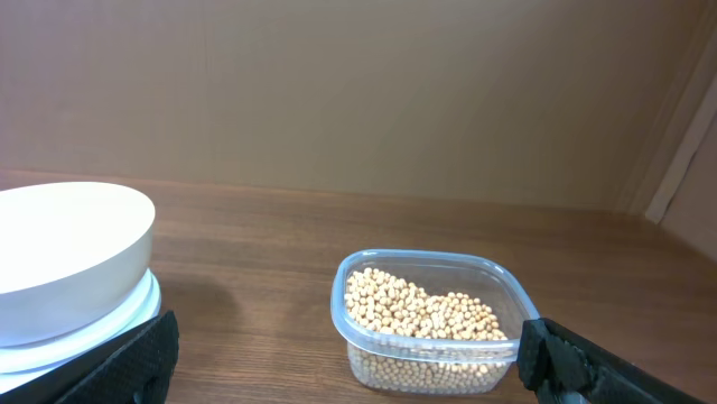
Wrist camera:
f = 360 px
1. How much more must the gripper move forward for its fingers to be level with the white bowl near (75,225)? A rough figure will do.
~23cm
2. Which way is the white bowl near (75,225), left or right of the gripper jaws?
left
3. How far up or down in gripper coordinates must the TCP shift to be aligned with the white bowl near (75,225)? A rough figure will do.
down by 9cm
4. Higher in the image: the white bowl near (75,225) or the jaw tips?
the white bowl near (75,225)
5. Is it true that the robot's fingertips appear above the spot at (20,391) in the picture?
yes
